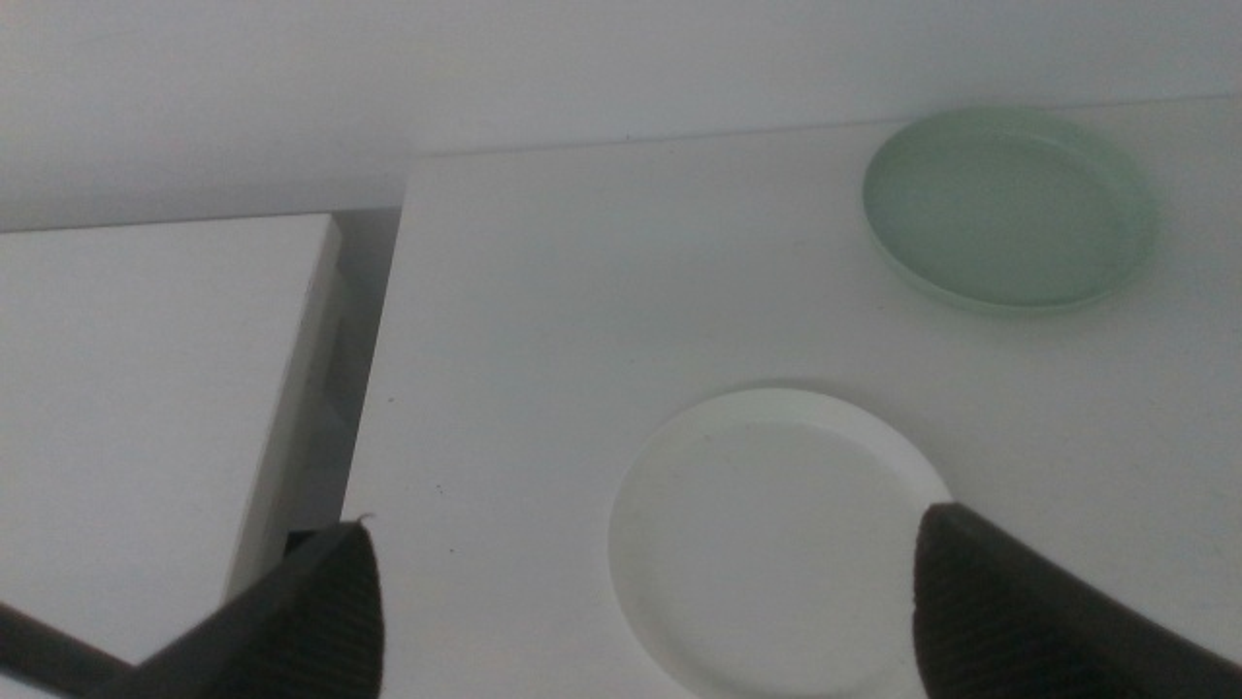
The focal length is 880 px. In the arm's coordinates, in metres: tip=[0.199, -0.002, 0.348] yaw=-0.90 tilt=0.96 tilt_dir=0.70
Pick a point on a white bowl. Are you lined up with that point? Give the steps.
White bowl: pixel (781, 540)
Spot straight below the gripper: below the picture
Offset right in the picture ≈ 0.064 m
Offset up in the picture ≈ 0.140 m
Picture right, in the arm's axes = (cos(yaw), sin(yaw)) = (cos(-0.90), sin(-0.90)) = (0.622, -0.783)
Picture up, in the arm's axes = (-sin(yaw), cos(yaw)) = (0.783, 0.622)
Move = offset right * picture right + offset up * picture up = 0.064 * (0.622, -0.783) + 0.140 * (0.783, 0.622) = (0.149, 0.037) m
Goal = tip + move = (0.199, -0.002) + (0.149, 0.037) = (0.348, 0.035) m
Distance to move = sqrt(0.149^2 + 0.037^2) = 0.154 m
Lined up (within 0.02 m)? 0.154 >= 0.02, so no
